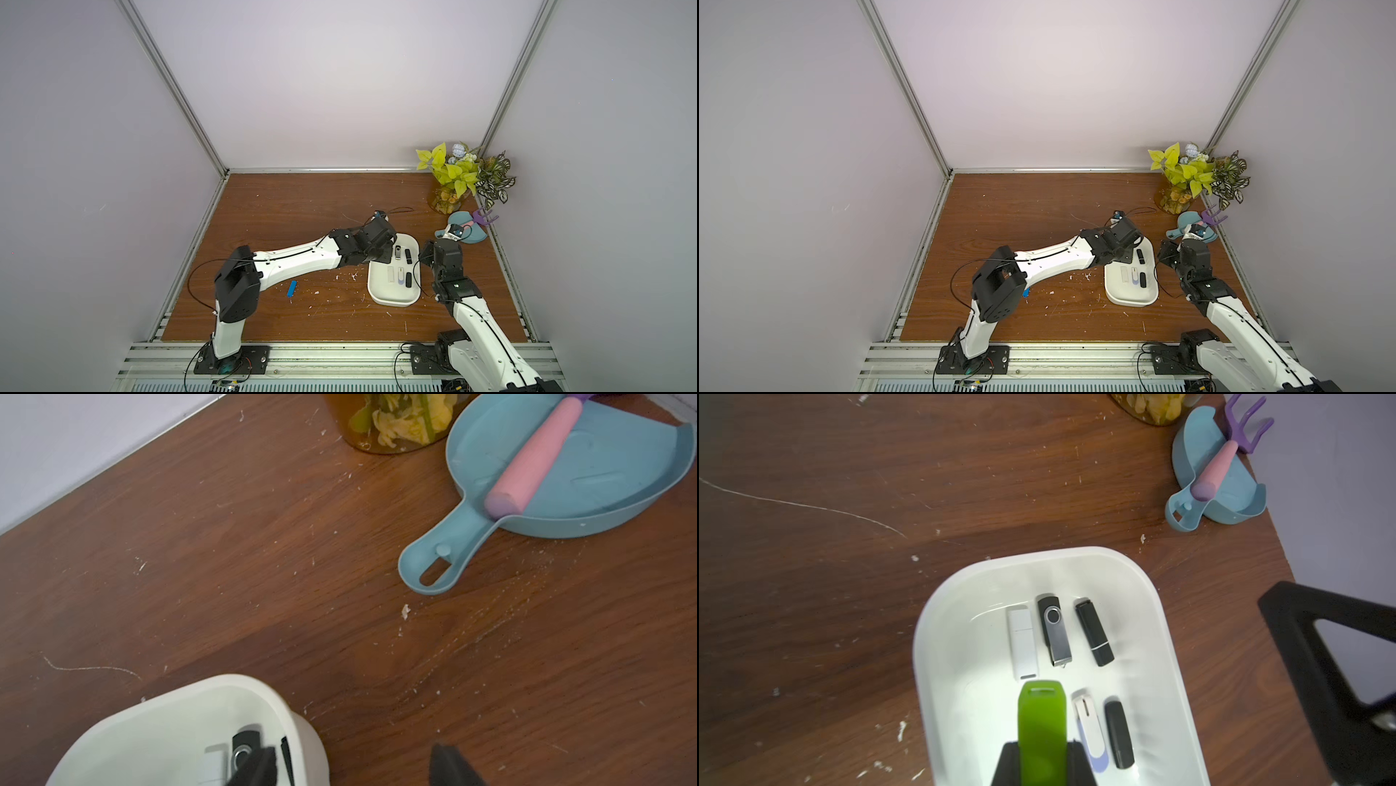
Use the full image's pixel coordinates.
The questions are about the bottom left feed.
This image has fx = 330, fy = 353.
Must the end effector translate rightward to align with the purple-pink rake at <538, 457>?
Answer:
Yes.
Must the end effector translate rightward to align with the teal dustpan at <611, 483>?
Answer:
Yes.
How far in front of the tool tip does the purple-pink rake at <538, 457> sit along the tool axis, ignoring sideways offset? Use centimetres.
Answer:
18.1cm ahead.
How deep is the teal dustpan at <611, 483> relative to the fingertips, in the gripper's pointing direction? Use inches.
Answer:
Close to 6.7in.
